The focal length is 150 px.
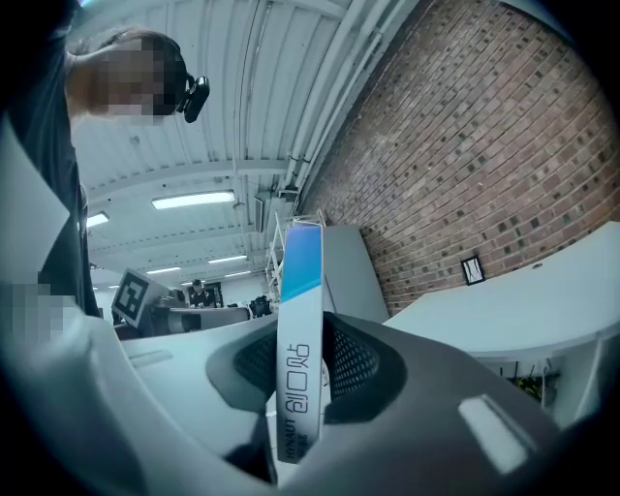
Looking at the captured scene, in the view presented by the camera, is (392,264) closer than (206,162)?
Yes

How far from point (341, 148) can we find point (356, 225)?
878 millimetres

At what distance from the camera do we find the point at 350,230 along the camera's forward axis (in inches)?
50.96

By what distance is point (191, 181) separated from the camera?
1.760 metres

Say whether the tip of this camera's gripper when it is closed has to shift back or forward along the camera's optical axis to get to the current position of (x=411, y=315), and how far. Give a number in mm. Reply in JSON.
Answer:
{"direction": "forward", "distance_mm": 520}

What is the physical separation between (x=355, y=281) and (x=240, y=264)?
3.829m

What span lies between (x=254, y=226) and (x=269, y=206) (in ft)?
3.496

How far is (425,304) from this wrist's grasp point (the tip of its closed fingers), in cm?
92.3

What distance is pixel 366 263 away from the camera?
121.6 cm

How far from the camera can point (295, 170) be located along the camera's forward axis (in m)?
1.989

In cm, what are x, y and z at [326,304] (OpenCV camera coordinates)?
(11.2, 43.5, 96.0)

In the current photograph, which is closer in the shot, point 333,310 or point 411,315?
point 411,315

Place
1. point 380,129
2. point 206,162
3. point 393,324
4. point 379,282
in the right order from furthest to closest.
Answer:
point 206,162
point 379,282
point 380,129
point 393,324

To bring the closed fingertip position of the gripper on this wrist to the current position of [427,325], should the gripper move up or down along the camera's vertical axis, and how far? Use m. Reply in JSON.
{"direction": "down", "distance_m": 0.289}

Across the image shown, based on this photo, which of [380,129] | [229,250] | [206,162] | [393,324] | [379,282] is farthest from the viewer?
[229,250]

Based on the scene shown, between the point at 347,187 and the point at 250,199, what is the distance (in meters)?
1.910

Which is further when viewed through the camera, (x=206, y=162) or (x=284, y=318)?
(x=206, y=162)

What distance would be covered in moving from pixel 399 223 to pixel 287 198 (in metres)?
1.814

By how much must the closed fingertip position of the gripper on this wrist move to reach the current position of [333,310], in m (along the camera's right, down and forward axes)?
(0.168, 0.428, 0.854)

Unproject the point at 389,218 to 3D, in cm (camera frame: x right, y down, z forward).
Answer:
(63.2, -18.8, 107.4)

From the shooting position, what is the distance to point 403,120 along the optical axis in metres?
0.755

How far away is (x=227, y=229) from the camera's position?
10.327 feet

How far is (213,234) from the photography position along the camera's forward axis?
299.5cm

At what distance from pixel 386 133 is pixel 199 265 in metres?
4.955

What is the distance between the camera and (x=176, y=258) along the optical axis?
3.355 metres

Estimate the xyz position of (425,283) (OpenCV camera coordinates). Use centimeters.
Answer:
(80.9, 29.2, 85.0)

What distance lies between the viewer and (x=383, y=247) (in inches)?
46.37
